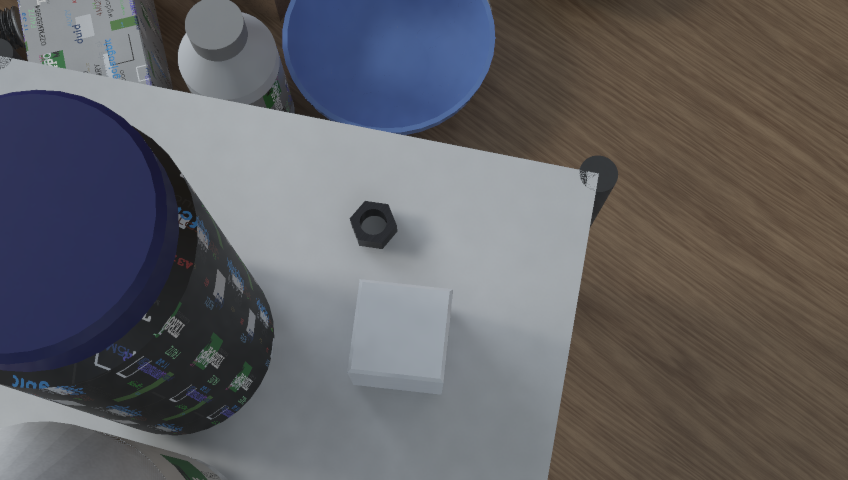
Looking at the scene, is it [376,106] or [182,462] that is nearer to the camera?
[182,462]

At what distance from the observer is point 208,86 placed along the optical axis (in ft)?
1.654

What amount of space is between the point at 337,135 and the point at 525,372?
0.121 metres

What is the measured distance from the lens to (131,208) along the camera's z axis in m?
0.213

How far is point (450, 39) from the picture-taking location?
0.596 metres

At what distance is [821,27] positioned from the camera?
0.609 meters

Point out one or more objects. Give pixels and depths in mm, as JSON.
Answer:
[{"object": "bottle", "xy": [232, 57], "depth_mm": 492}, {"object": "nut", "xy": [373, 211], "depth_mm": 368}]

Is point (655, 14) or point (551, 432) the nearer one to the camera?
point (551, 432)

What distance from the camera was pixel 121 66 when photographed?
0.519 meters

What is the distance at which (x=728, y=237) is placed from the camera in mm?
568

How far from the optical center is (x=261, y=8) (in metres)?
0.603

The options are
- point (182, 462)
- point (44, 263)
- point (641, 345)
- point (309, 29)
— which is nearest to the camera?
point (44, 263)

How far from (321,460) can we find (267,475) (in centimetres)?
2.0

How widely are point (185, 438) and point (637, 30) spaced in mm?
402

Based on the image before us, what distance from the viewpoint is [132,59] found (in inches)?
20.49

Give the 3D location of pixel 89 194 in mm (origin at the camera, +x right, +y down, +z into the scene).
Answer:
(-76, -10, 214)

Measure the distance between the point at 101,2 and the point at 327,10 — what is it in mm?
136

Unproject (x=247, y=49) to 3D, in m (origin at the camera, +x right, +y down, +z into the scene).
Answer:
(-0.093, -0.100, 0.497)
